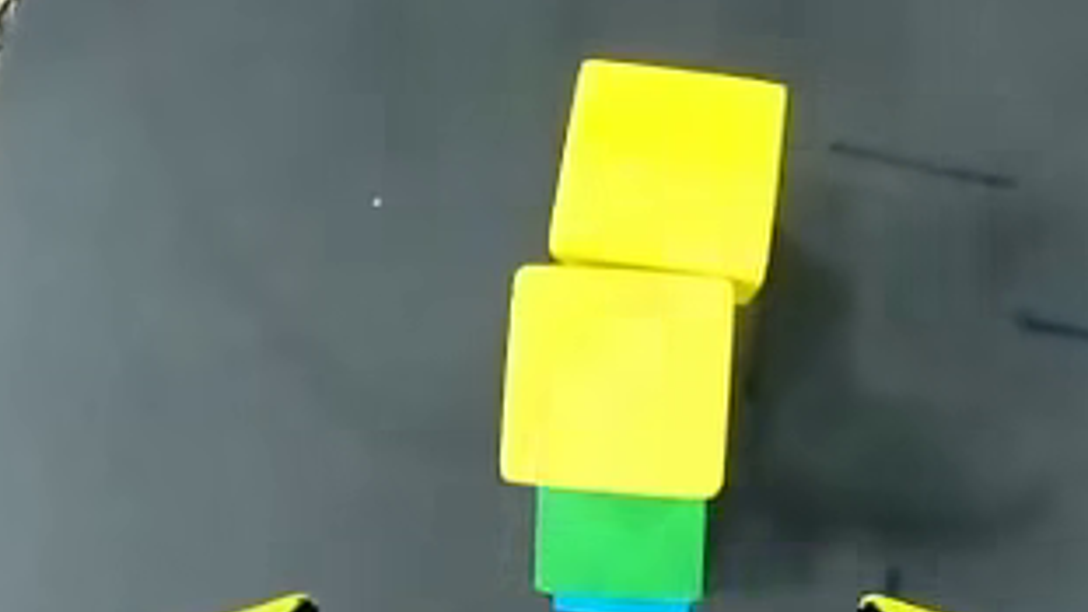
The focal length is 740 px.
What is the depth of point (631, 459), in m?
0.098
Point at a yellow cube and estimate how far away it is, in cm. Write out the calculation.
Location: (673, 162)
Opposite edges: (563, 155), (773, 194)
Size in pixels = √((773 − 563)² + (194 − 155)²) = 214 px
Actual size ≈ 3.0 cm
Distance from the camera = focal length × actual size / size in pixels = 740 × 3.0 / 214 = 10.4 cm
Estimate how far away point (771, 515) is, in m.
0.183
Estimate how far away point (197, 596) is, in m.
0.199
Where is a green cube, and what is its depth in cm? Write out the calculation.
Location: (603, 547)
Opposite edges: (537, 541), (702, 550)
Size in pixels = √((702 − 537)² + (550 − 541)²) = 165 px
Actual size ≈ 2.9 cm
Distance from the camera = focal length × actual size / size in pixels = 740 × 2.9 / 165 = 13.0 cm
